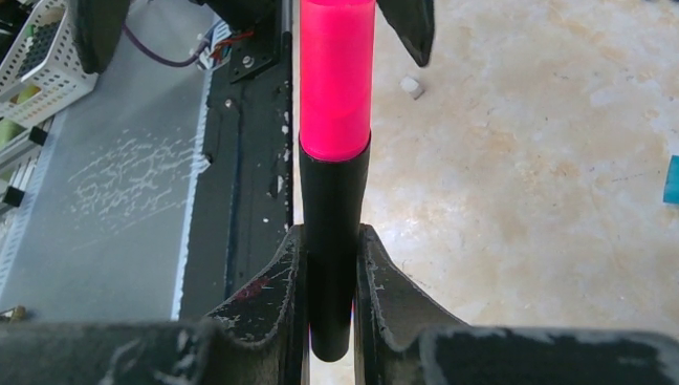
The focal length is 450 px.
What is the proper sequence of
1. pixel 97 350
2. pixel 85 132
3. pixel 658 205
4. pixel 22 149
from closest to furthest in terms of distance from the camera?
pixel 97 350
pixel 658 205
pixel 85 132
pixel 22 149

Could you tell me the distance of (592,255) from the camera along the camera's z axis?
0.816 ft

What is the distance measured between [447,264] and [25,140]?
0.757m

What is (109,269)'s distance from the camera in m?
0.492

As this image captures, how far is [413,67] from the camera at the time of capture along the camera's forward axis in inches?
15.16

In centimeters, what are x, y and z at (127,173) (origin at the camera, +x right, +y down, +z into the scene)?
(-26.2, -2.4, 56.3)

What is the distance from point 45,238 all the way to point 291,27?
0.427 metres

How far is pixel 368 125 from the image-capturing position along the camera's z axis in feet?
0.322

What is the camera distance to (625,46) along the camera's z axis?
0.288 m

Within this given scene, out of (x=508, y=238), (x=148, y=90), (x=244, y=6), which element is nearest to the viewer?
(x=508, y=238)

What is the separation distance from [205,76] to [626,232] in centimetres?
48.5

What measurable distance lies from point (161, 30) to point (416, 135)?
0.533 metres

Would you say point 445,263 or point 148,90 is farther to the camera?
point 148,90

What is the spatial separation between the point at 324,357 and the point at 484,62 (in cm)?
28.2

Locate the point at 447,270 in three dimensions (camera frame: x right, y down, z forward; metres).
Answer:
(0.070, 0.050, 0.292)

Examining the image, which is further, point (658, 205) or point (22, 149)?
point (22, 149)

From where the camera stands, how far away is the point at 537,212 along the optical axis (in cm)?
27.6

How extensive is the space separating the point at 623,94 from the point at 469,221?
4.89 inches

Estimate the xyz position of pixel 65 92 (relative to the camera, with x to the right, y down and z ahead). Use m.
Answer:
(-0.449, -0.164, 0.740)

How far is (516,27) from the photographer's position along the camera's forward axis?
13.51 inches

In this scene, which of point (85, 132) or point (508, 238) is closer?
point (508, 238)

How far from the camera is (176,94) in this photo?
585mm

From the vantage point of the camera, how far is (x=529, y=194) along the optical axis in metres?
0.283
